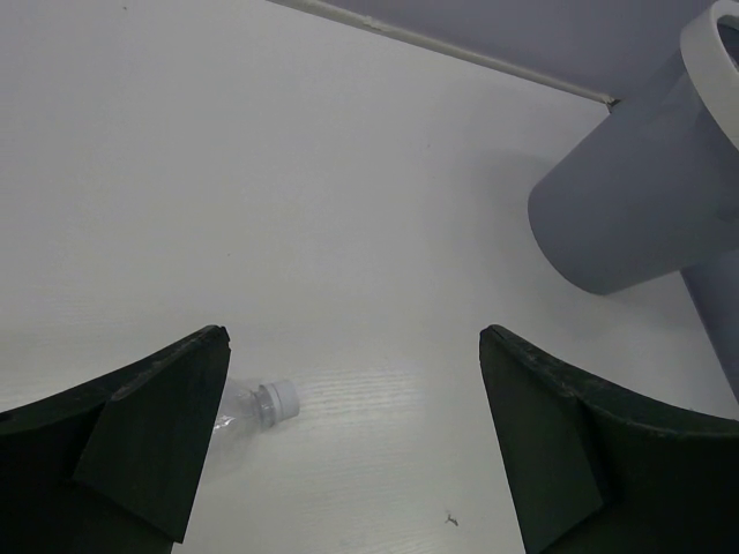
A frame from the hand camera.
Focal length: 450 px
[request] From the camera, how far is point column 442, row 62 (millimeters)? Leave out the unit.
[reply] 688
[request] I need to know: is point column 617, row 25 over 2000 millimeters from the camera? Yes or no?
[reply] no
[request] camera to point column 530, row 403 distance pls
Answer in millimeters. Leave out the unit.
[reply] 103
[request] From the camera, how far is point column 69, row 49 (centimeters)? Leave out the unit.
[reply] 43.3
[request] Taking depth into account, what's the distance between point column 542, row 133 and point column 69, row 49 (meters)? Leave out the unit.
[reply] 0.638
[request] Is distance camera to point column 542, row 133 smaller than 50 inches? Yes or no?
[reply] yes
